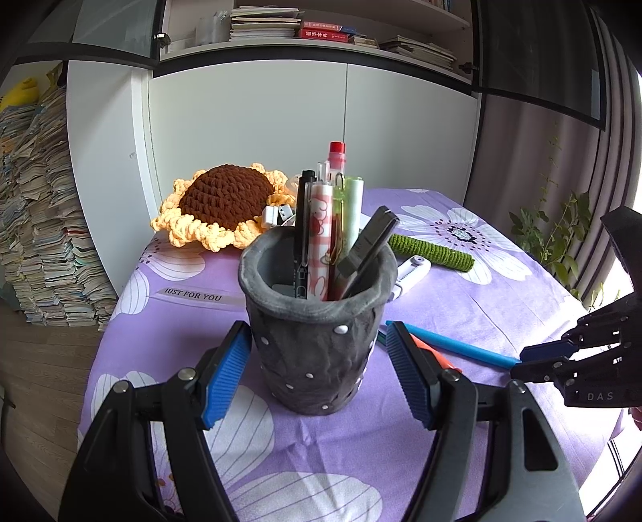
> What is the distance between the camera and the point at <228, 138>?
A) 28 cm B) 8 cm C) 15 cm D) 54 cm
D
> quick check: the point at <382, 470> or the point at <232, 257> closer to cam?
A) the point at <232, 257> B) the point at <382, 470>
B
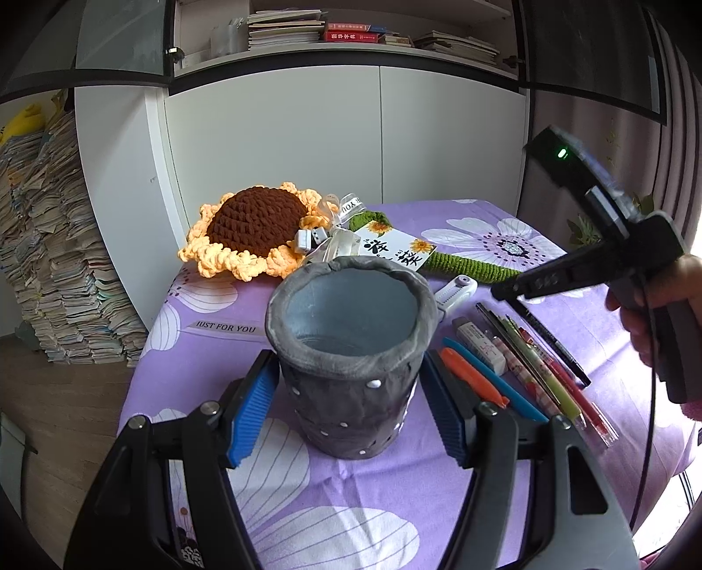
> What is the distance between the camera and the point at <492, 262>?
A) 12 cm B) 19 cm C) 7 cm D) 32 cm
D
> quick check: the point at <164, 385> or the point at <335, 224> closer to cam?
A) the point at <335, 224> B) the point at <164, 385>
B
